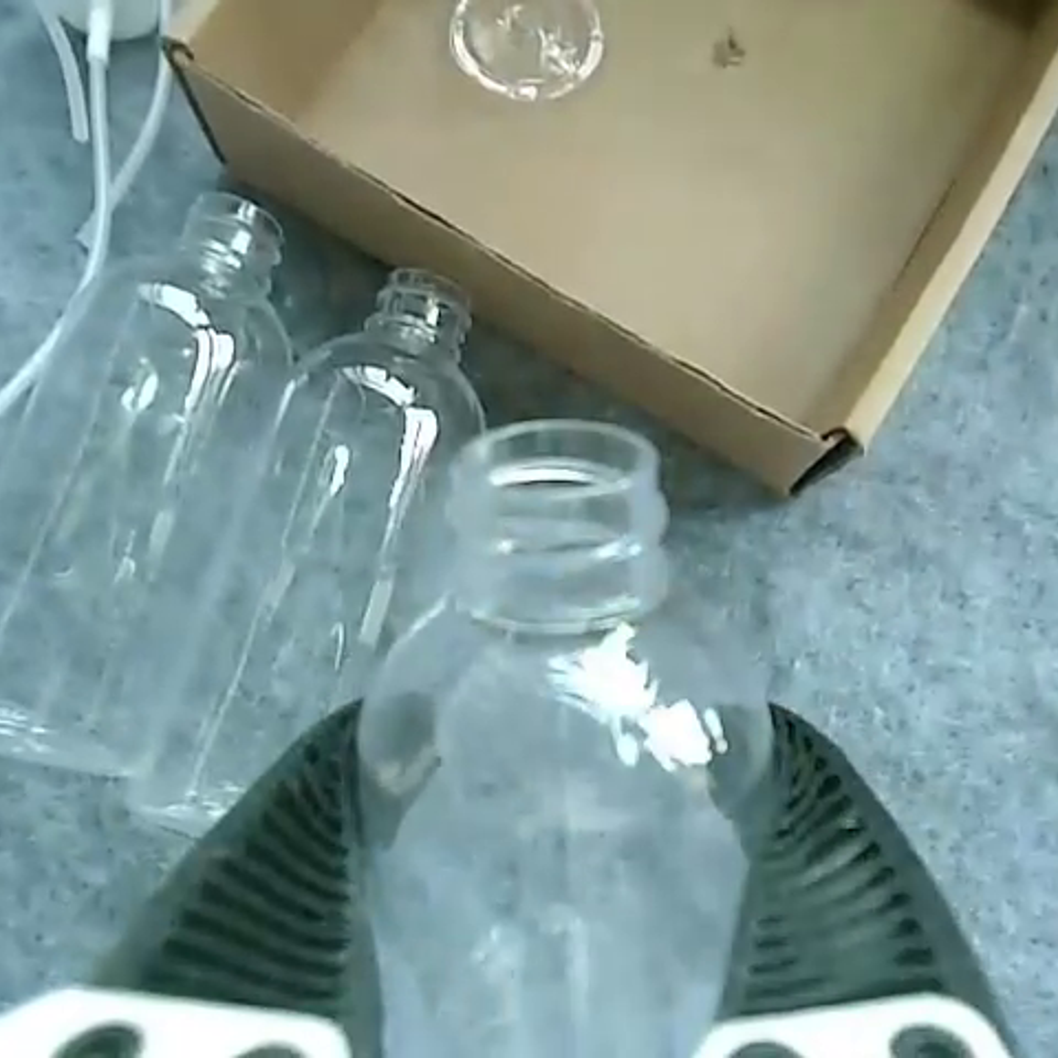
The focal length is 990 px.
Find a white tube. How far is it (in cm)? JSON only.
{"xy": [104, 236], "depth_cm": 22.0}
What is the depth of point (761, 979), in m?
0.085
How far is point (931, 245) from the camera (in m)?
0.217
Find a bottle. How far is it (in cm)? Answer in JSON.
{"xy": [40, 644], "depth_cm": 19.7}
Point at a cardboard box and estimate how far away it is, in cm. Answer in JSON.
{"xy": [737, 232], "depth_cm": 23.4}
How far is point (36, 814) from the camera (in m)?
0.191
